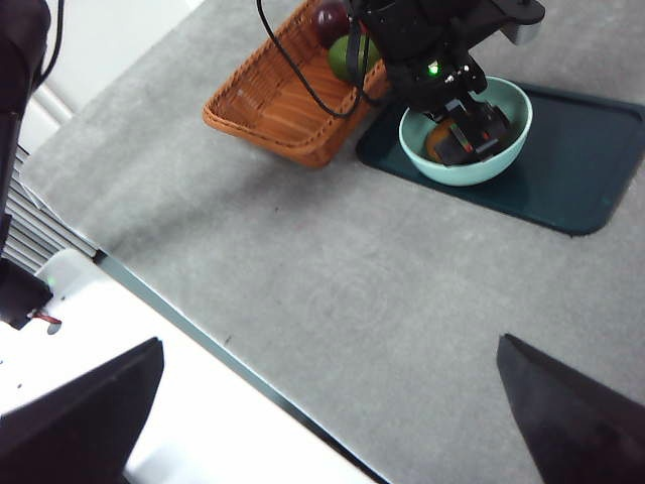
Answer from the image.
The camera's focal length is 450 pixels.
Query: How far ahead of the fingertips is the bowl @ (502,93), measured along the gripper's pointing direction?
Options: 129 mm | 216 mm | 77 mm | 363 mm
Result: 363 mm
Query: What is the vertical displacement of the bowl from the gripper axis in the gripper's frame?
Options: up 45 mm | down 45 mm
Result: up 45 mm
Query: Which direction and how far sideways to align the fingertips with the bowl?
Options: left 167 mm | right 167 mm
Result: right 167 mm
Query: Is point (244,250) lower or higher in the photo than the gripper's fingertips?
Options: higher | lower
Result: higher
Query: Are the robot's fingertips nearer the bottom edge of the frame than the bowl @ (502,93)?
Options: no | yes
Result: yes
